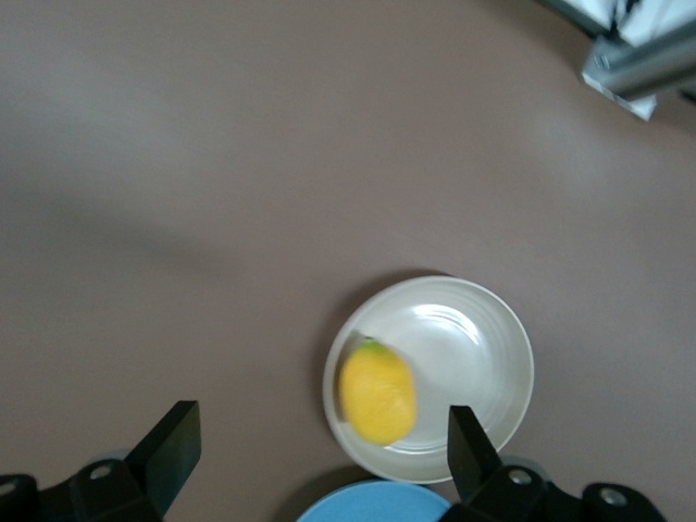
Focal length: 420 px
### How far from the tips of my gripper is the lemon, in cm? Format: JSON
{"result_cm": 18.6}

